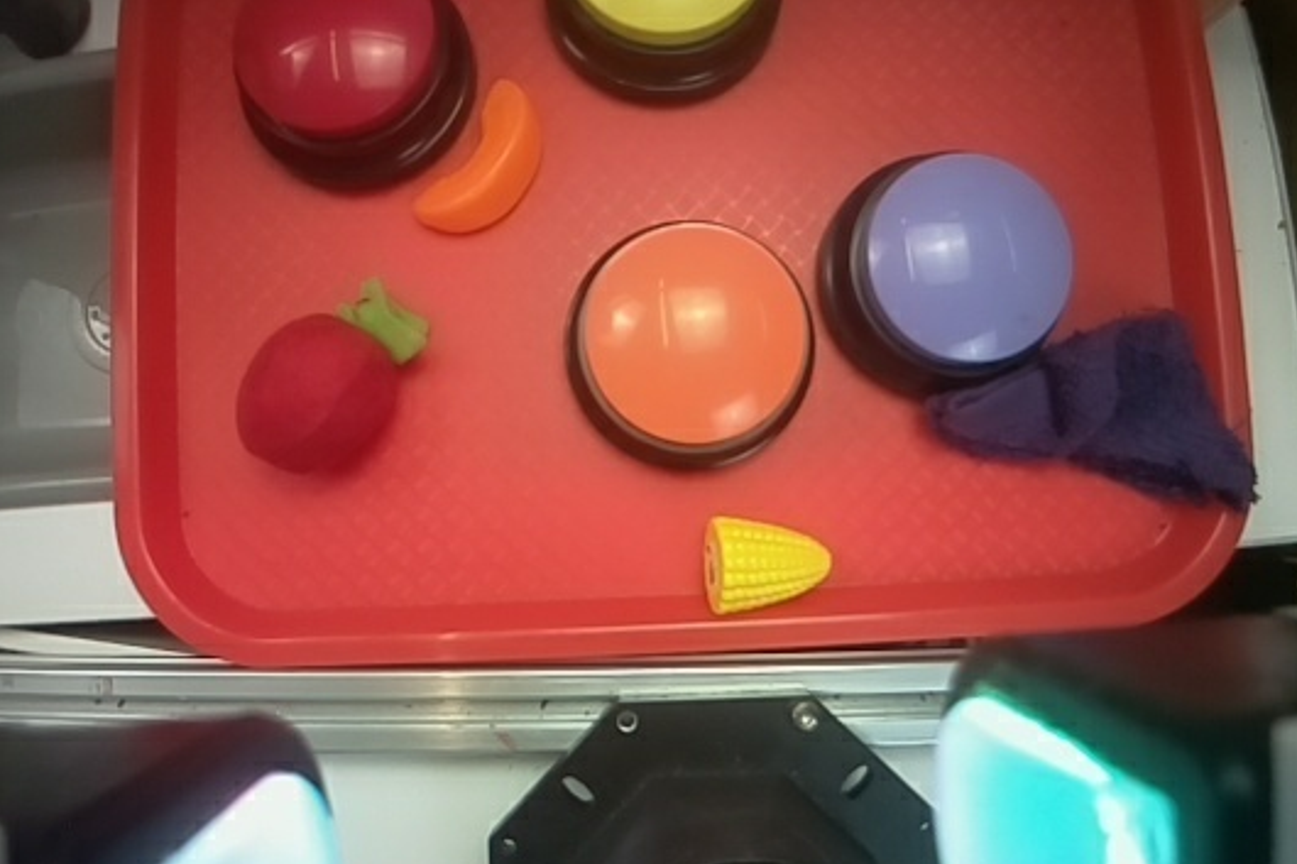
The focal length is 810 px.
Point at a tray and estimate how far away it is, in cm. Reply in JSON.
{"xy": [639, 591], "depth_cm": 29.0}
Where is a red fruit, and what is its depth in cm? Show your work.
Pixel: (321, 392)
Edge pixels: (282, 468), (375, 282)
Size in the image = sqrt((375 - 282)^2 + (468 - 282)^2) = 208 px
True size ≈ 6.9 cm
Depth = focal length * true size / size in the image = 810 * 6.9 / 208 = 26.9 cm
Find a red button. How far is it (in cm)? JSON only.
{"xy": [348, 59], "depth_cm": 26.0}
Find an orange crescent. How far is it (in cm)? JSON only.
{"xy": [493, 160], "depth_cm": 28.0}
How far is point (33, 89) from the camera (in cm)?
29.8
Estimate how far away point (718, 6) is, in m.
0.266
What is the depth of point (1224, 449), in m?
0.284
